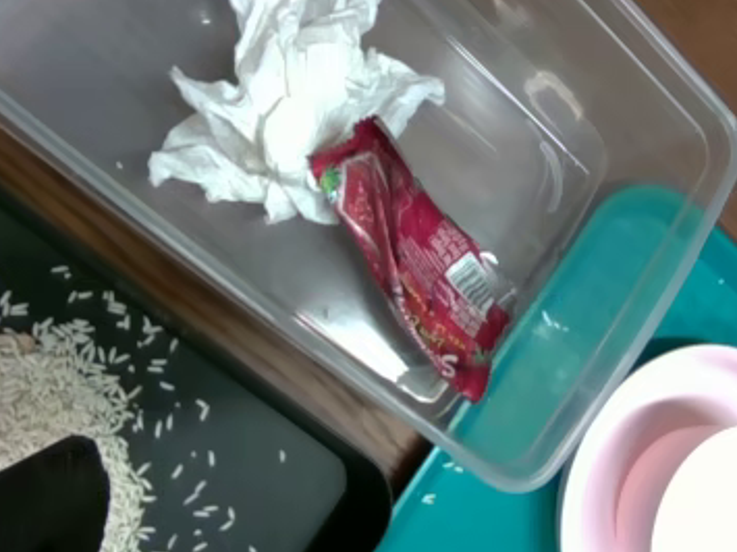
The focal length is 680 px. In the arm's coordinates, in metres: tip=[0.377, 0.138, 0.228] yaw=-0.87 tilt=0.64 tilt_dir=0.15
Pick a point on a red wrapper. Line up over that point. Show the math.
Red wrapper: pixel (437, 279)
Spot straight below the gripper: (246, 346)
Error right in the image ~ 0.083 m
Error up in the image ~ 0.032 m
Image right, in the arm's axes = (cos(yaw), sin(yaw)) = (cos(-0.87), sin(-0.87)) = (0.645, -0.764)
Image up, in the arm's axes = (-sin(yaw), cos(yaw)) = (0.764, 0.645)
Move = error right * image right + error up * image up = 0.083 * (0.645, -0.764) + 0.032 * (0.764, 0.645) = (0.078, -0.043) m
New position = tip + move = (0.377, 0.138) + (0.078, -0.043) = (0.455, 0.095) m
Distance to move = sqrt(0.078**2 + (-0.043)**2) = 0.089 m
Lined up before the move (within 0.02 m)? 0.089 >= 0.02, so no
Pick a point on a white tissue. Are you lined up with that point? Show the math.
White tissue: pixel (316, 86)
Spot straight below the gripper: (246, 346)
Error right in the image ~ 0.019 m
Error up in the image ~ 0.109 m
Image right, in the arm's axes = (cos(yaw), sin(yaw)) = (cos(-0.87), sin(-0.87)) = (0.645, -0.764)
Image up, in the arm's axes = (-sin(yaw), cos(yaw)) = (0.764, 0.645)
Move = error right * image right + error up * image up = 0.019 * (0.645, -0.764) + 0.109 * (0.764, 0.645) = (0.096, 0.056) m
New position = tip + move = (0.377, 0.138) + (0.096, 0.056) = (0.473, 0.194) m
Distance to move = sqrt(0.096**2 + 0.056**2) = 0.111 m
Lined up (within 0.02 m)? 0.111 >= 0.02, so no
